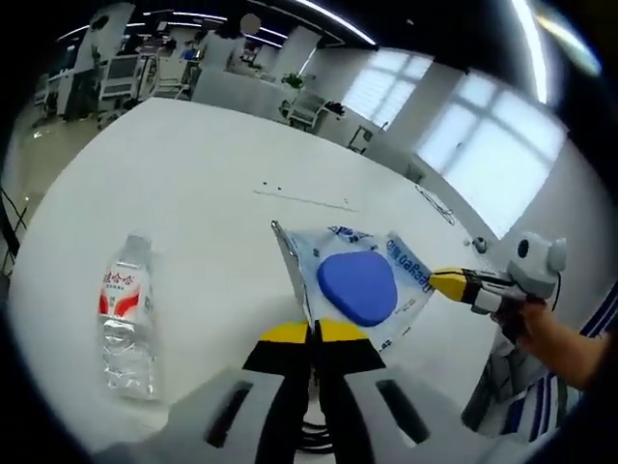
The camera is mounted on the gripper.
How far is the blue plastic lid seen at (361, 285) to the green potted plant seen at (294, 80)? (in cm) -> 374.7
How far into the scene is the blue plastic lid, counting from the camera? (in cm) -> 16.6
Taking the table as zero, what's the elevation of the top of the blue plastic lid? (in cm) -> 11.7
